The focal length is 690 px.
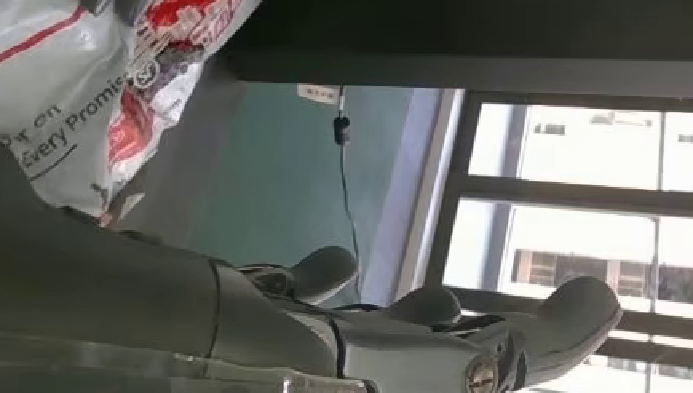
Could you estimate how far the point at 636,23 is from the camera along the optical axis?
364 millimetres

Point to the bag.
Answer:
[98,10]

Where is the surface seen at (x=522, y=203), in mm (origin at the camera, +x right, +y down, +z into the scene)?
(835, 34, 3192)

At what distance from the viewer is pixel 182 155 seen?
1.491 ft

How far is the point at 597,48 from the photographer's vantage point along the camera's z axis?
367 millimetres

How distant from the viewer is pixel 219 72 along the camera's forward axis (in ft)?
1.56

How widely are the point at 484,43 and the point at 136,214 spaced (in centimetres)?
22.8

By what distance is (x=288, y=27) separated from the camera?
460 mm

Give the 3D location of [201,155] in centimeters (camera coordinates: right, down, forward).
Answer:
(-9.4, -2.8, 47.1)

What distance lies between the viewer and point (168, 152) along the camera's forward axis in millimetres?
440

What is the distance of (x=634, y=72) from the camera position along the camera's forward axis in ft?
1.20

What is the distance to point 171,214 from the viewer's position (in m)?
0.46
